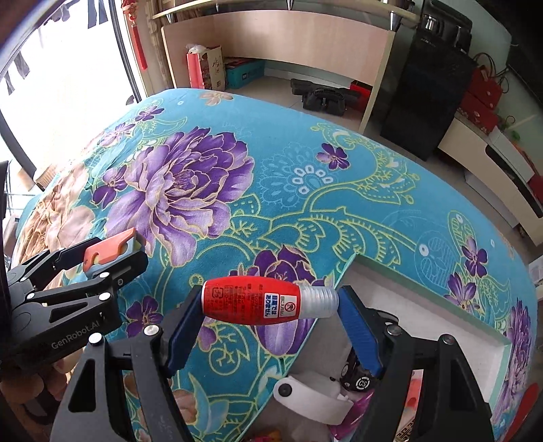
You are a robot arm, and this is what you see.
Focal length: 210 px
(1) What width must the gripper clear to close on the red bottle seen at (251, 301)? Measure in centimeters. Digits only.
Solution: 2.6
(2) Camera-to-red bottle seen at (251, 301) range? Measure in centimeters. Digits only.
Solution: 10.3
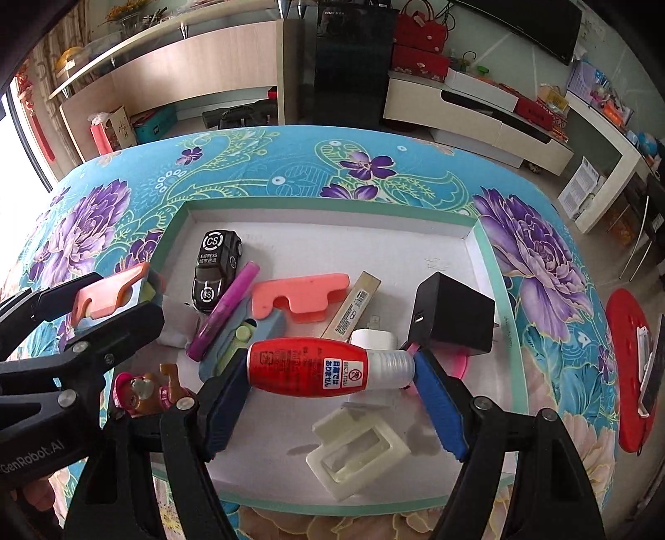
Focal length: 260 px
(3) Camera-to-tray seen at (332, 204) range? Measure in centimeters. Digits only.
Solution: 21.7
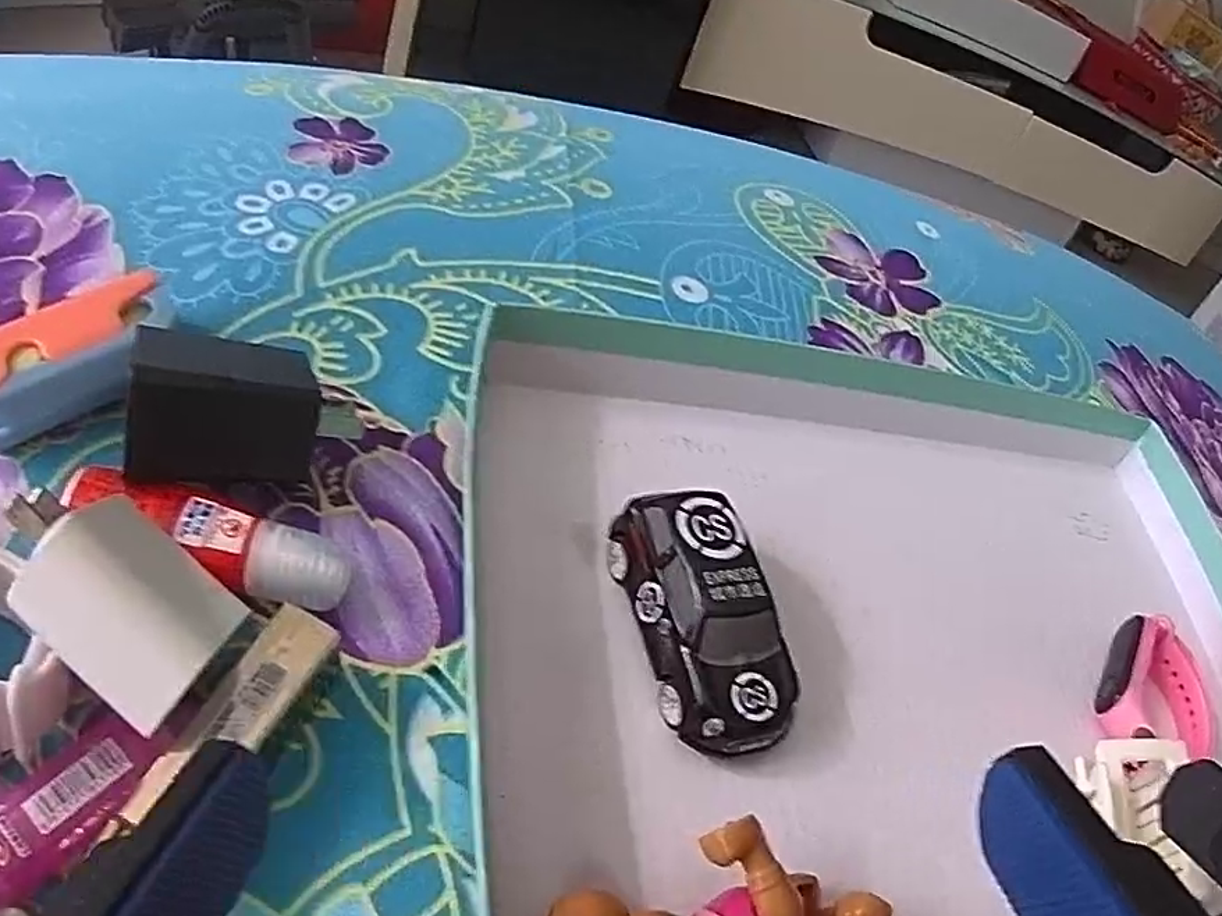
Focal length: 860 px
(4) Camera-to-black charger seen at (220, 407) range? Measure in centimeters. Digits only.
Solution: 19.2
